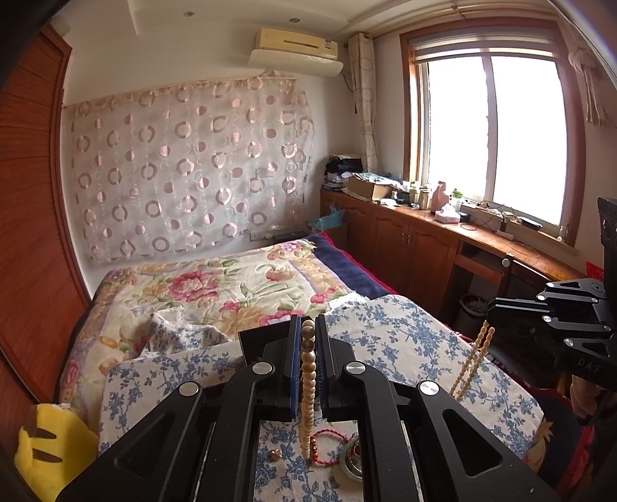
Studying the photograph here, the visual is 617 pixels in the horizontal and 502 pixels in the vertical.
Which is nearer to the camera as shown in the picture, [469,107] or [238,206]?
[469,107]

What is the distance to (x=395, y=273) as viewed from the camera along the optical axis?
5.499 ft

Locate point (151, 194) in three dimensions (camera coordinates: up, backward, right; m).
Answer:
(0.572, -1.601, -1.299)

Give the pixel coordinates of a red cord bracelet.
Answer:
(328, 440)

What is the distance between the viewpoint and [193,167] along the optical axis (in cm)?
169.5

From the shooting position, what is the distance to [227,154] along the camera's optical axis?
5.881ft

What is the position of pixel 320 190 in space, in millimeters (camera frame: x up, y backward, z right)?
(730, -2334, 123)

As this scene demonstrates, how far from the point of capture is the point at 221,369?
1.162 ft

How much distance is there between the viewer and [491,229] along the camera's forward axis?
1.221 m

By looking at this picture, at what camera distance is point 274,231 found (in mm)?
2256

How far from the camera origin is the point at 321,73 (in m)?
1.771

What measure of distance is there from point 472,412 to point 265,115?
2.254 meters

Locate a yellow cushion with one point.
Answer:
(46, 444)

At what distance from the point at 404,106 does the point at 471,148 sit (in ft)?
2.238

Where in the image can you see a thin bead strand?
(475, 365)

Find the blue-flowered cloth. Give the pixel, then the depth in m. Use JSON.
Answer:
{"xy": [405, 340], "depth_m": 0.419}

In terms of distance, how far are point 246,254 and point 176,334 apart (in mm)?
809

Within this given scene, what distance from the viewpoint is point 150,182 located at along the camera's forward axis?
5.106 feet

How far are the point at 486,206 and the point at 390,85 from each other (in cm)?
136.4

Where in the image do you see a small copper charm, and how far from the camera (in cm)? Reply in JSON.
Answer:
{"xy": [275, 455], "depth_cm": 22.5}

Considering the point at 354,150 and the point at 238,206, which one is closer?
the point at 238,206

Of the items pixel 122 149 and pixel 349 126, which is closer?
pixel 122 149
